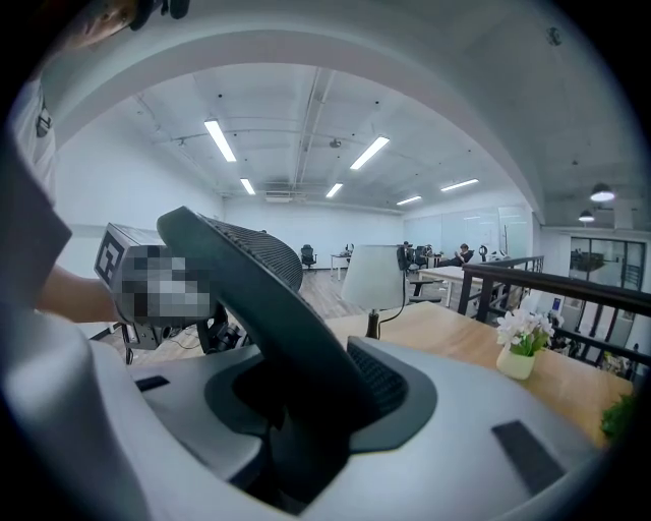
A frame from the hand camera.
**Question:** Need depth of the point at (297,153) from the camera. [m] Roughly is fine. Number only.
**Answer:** 3.12

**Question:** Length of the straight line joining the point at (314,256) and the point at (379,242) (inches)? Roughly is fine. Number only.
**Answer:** 106

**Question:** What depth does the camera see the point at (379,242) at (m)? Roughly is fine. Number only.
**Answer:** 5.98

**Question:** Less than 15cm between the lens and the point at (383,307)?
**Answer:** no

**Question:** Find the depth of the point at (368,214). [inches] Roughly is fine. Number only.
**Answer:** 228

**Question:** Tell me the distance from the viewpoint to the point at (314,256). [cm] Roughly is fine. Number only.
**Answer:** 568

